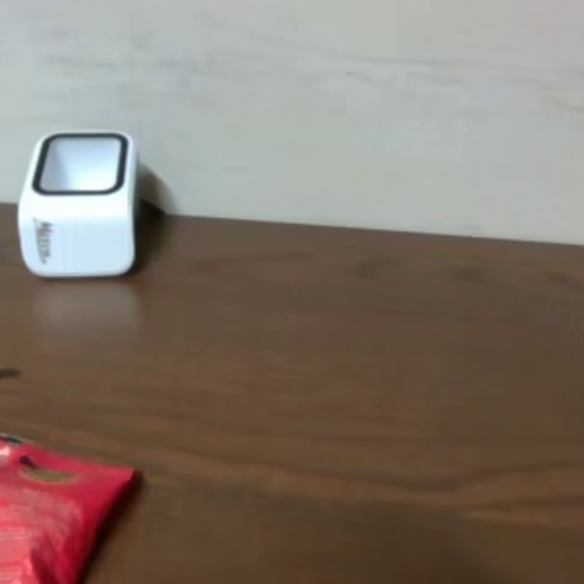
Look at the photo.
Q: If a photographer sorted just the red packet at [38, 494] and the white barcode scanner into near and far layers, would the red packet at [38, 494] go in the background or the foreground? Answer in JSON.
A: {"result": "the foreground"}
Q: With scissors working up from the picture's bottom, which of the white barcode scanner or the red packet at [38, 494] do they reach first? Answer in JSON.
A: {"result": "the red packet"}
